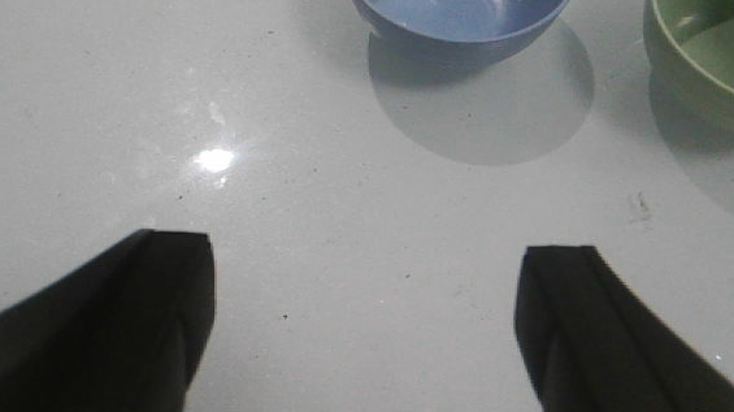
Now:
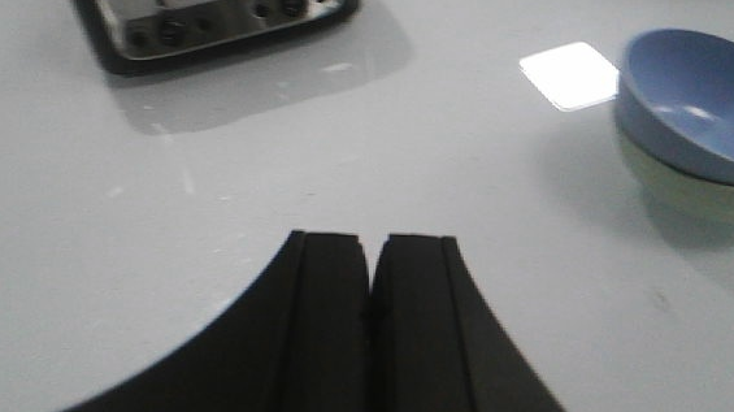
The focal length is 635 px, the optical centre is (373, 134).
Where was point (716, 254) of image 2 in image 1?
[712, 161]
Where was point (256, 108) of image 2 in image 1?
out of view
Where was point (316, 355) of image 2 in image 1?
on the gripper
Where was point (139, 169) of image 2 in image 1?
out of view
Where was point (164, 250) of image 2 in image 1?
[96, 77]
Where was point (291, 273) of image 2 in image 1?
on the gripper
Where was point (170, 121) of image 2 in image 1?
out of view
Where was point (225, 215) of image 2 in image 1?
[170, 42]
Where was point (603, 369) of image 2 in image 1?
hidden
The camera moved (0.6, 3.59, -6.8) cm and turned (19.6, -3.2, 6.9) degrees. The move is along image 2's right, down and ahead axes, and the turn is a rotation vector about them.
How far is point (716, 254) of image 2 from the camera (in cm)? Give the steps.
Same point in image 1: (712, 161)
Lens distortion: small
Without the rotation = (712, 161) rotated by (-19.6, 3.2, -6.9) degrees = (799, 346)
Disparity in y = 346 - 254 = 92 px
Pixels from centre = 346 - 134 = 212 px
Depth = (focal length · move down - pixels from centre · move ahead) / disparity = (635 · 3.59 - 212 · (-6.8)) / 92 = (2279.65 - (-1441.6)) / 92 = 3721.25 / 92 = 40.4 cm
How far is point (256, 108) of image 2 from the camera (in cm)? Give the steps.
Same point in image 1: out of view, so can't triangulate
Depth by eye ≈ 56.7 cm
